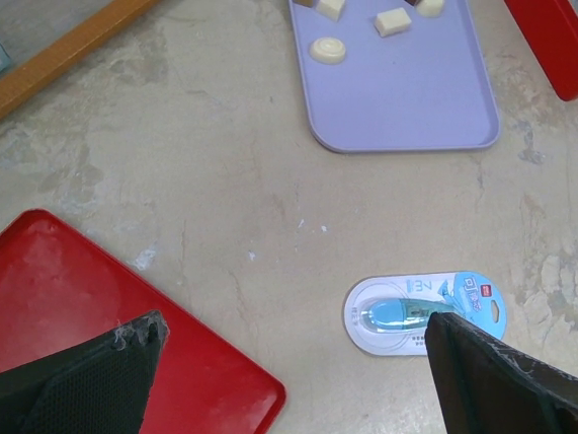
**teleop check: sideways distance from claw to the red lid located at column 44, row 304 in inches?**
8 left

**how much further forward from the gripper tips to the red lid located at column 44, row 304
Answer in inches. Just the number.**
4

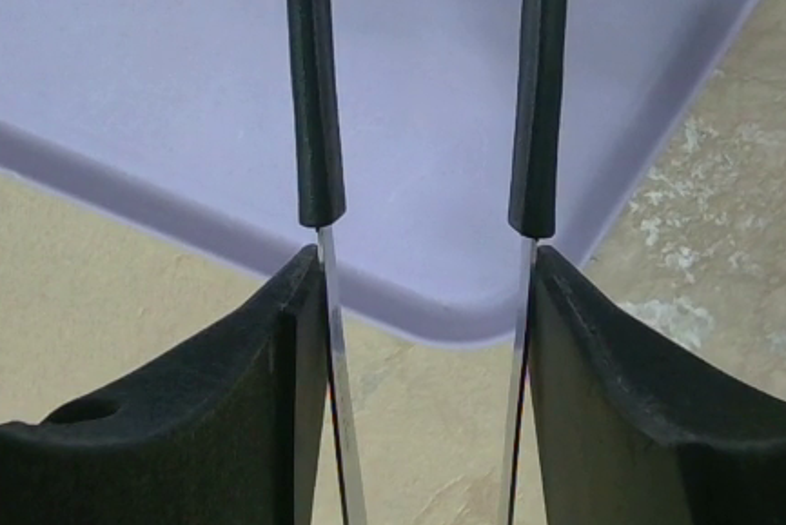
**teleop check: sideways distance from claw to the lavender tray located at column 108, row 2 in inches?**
3 left

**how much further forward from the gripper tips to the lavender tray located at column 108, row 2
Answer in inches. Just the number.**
3

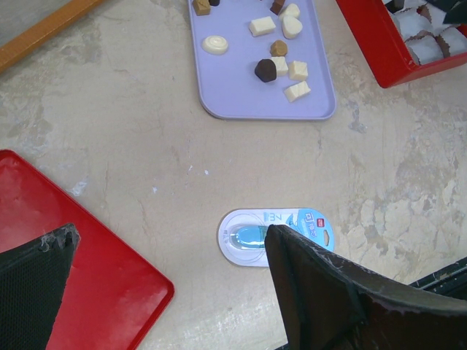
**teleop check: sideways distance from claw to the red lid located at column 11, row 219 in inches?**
7 left

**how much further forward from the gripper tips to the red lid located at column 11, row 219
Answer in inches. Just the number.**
4

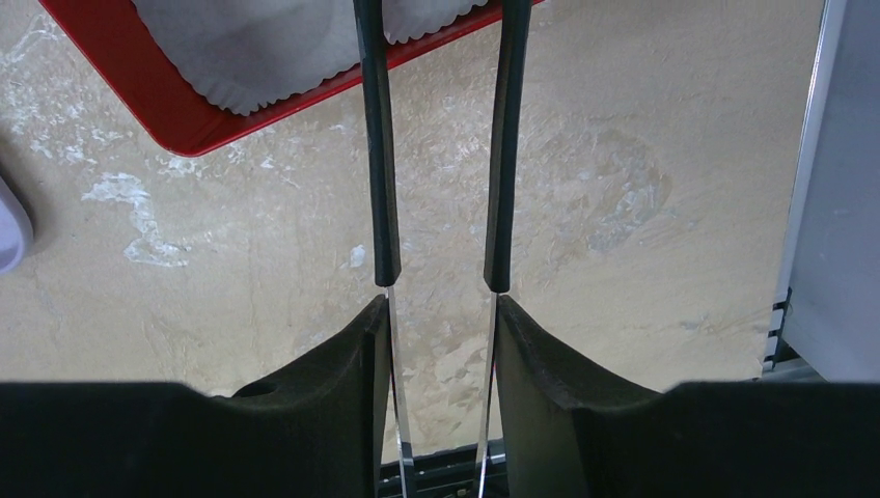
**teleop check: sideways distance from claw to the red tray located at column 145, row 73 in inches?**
4 left

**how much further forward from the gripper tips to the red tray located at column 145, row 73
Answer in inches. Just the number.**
3

